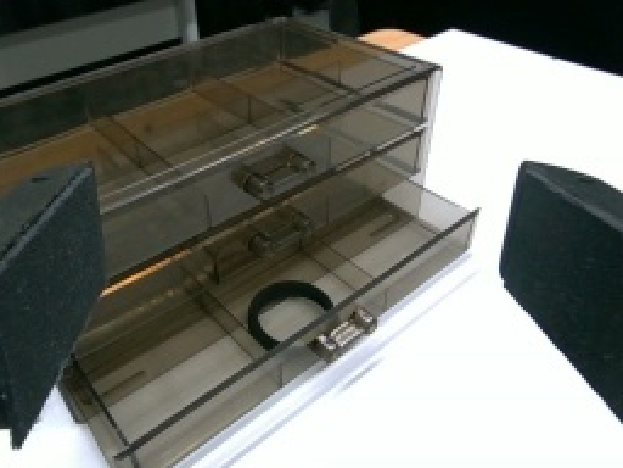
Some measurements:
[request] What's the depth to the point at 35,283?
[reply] Measured from the camera, the point at 35,283 is 75 millimetres away.
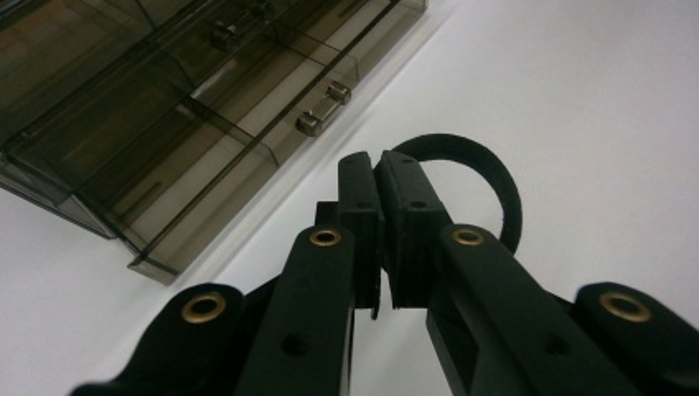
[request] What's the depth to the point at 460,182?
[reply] Measured from the camera, the point at 460,182 is 182 millimetres away.
